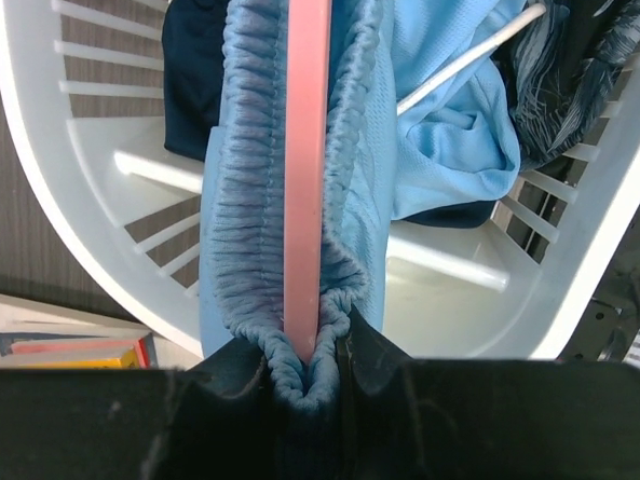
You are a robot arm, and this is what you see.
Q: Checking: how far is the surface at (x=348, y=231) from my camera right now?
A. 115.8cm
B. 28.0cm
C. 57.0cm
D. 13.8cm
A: D
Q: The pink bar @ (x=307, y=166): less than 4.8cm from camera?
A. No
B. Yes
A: A
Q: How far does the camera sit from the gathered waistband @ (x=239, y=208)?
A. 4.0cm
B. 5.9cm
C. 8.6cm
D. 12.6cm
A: D
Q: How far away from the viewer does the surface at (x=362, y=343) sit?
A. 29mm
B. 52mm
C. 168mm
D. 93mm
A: D
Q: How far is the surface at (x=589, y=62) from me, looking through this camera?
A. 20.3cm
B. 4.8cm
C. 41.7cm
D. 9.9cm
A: A
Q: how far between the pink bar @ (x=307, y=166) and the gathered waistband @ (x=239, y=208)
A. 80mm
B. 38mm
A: B
